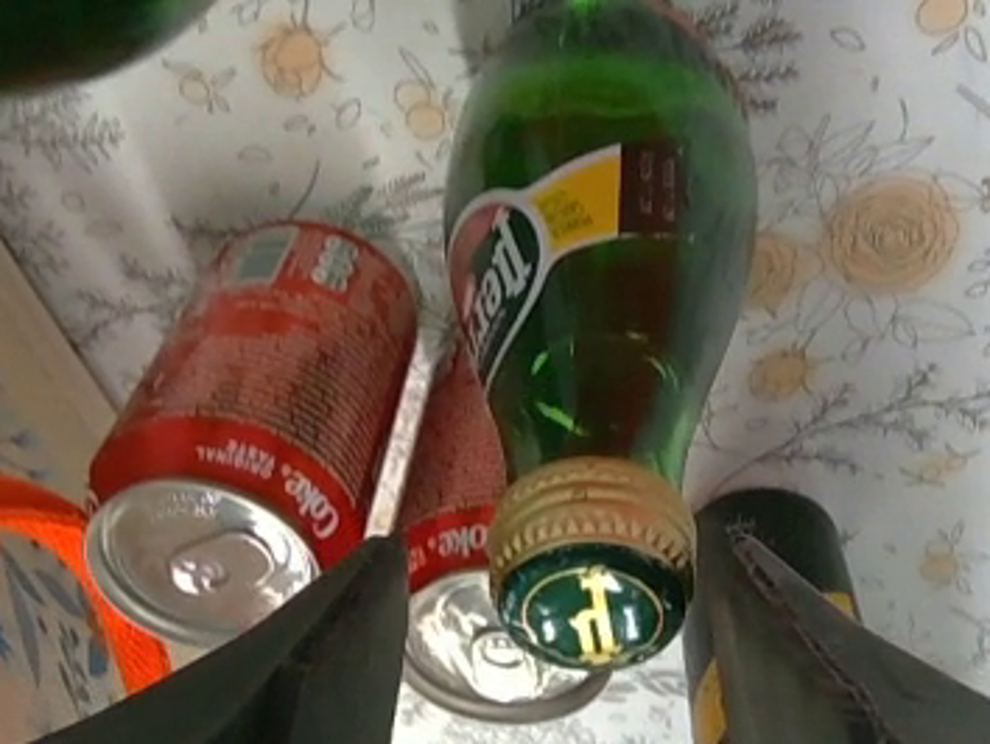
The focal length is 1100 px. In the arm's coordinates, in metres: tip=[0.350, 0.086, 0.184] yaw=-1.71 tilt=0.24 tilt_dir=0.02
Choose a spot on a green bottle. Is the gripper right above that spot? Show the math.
Green bottle: pixel (602, 174)
Where the gripper would land: (556, 518)
Error right in the picture ≈ 0.005 m
Error up in the picture ≈ 0.016 m
Picture right, in the arm's axes = (cos(yaw), sin(yaw)) = (cos(-1.71), sin(-1.71)) = (-0.139, -0.990)
Picture up, in the arm's axes = (-sin(yaw), cos(yaw)) = (0.990, -0.139)
Move = error right * picture right + error up * picture up = 0.005 * (-0.139, -0.990) + 0.016 * (0.990, -0.139) = (0.015, -0.007) m
New position = tip + move = (0.350, 0.086) + (0.015, -0.007) = (0.365, 0.079) m
Distance to move = sqrt(0.015^2 + (-0.007)^2) = 0.017 m
Lined up (within 0.02 m)? 0.017 < 0.02, so yes
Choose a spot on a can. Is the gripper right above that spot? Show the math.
Can: pixel (236, 468)
Where the gripper would land: (556, 518)
Error right in the picture ≈ -0.074 m
Error up in the picture ≈ -0.052 m, ignoring height (the point only appears above the landing spot because of the viewpoint)
Picture right, in the arm's axes = (cos(yaw), sin(yaw)) = (cos(-1.71), sin(-1.71)) = (-0.139, -0.990)
Picture up, in the arm's axes = (-sin(yaw), cos(yaw)) = (0.990, -0.139)
Move = error right * picture right + error up * picture up = -0.074 * (-0.139, -0.990) + (-0.052) * (0.990, -0.139) = (-0.041, 0.080) m
New position = tip + move = (0.350, 0.086) + (-0.041, 0.080) = (0.309, 0.166) m
Distance to move = sqrt((-0.041)^2 + 0.080^2) = 0.090 m
Lined up (within 0.02 m)? 0.090 >= 0.02, so no
